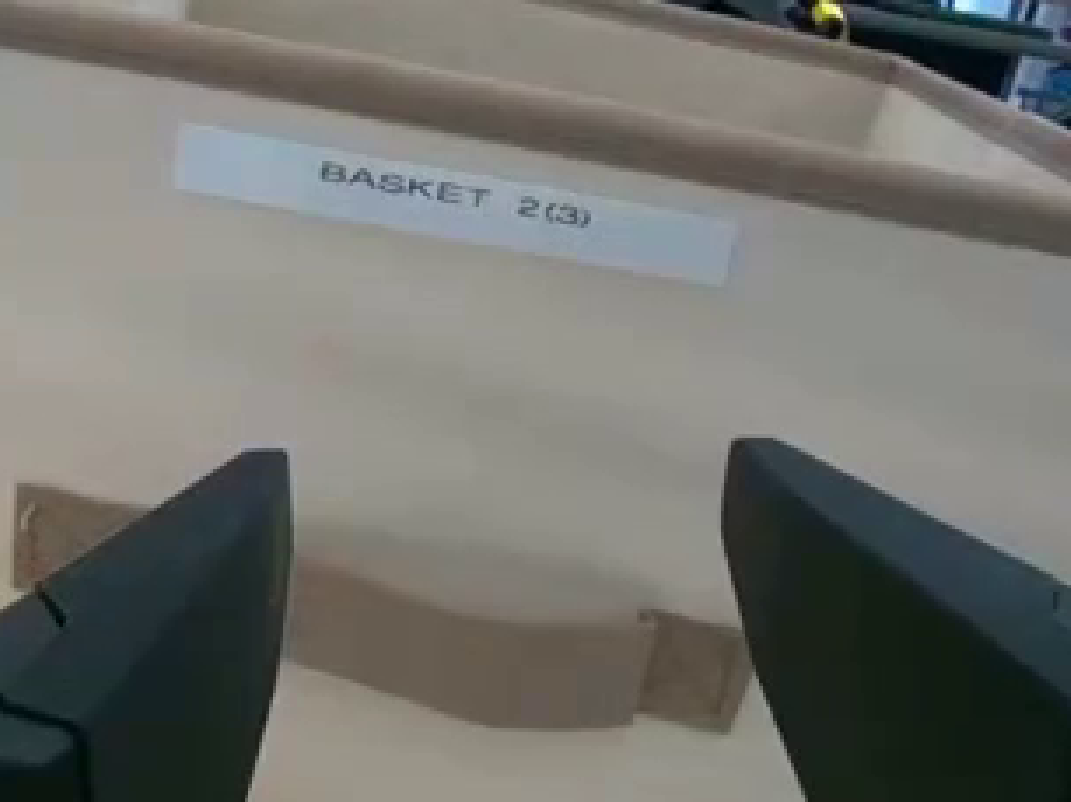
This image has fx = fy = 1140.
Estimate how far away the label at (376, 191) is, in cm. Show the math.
Actual span: about 9.9 cm
Edge pixels: (175, 155), (733, 255)
Apparent span = sqrt((733 - 175)^2 + (255 - 155)^2) = 567 px
Distance from the camera = focal length * actual span / apparent span = 1140 * 9.9 / 567 = 19.9 cm
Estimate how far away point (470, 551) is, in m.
0.222
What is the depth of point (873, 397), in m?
0.202
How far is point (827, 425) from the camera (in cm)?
20.5
